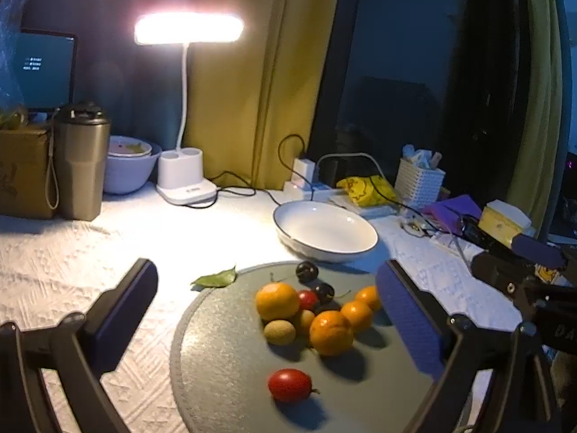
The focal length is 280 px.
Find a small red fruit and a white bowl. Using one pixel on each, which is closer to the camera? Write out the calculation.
Small red fruit: pixel (307, 299), depth ≈ 26.6 cm
White bowl: pixel (323, 232), depth ≈ 45.8 cm
Comparison: 26.6 < 45.8
Answer: small red fruit
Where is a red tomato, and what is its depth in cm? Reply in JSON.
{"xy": [290, 386], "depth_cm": 16.1}
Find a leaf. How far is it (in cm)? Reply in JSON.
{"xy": [215, 280], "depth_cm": 30.1}
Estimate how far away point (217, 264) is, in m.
0.338
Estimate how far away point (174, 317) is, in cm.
23.8
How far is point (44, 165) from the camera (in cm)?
27.9
